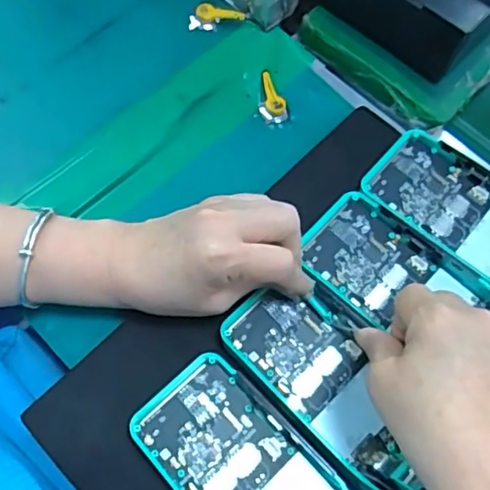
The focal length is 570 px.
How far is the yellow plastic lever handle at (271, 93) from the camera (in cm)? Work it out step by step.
Edges: (261, 73), (284, 112)
Real span across the view ≈ 3.8 cm
Span in pixels = sqrt((284 - 261)^2 + (112 - 73)^2) = 45 px
Depth = focal length * real span / span in pixels = 570 * 3.8 / 45 = 48.1 cm
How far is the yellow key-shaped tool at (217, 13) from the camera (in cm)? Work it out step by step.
Edges: (194, 14), (245, 14)
Real span across the view ≈ 4.4 cm
Span in pixels = 245 - 194 = 51 px
Depth = focal length * real span / span in pixels = 570 * 4.4 / 51 = 49.2 cm
